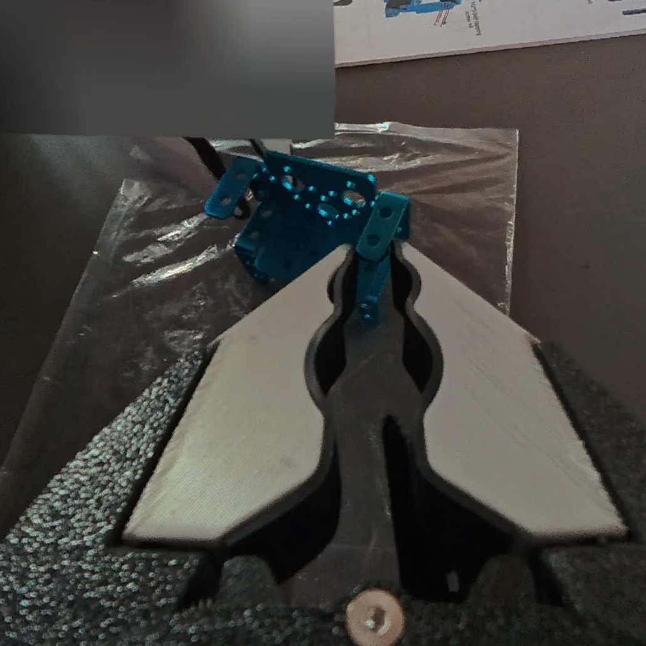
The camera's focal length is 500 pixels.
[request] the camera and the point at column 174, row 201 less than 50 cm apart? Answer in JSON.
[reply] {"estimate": true}
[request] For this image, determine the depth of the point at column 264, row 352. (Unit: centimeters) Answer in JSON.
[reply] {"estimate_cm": 9.5}
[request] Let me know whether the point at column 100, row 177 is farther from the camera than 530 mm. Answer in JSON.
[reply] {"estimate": false}
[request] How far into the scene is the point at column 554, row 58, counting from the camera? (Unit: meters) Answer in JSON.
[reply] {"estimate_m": 0.228}
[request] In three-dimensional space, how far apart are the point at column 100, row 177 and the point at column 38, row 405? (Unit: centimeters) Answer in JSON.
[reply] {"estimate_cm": 10.6}
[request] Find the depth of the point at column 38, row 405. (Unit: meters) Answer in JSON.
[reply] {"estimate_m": 0.206}
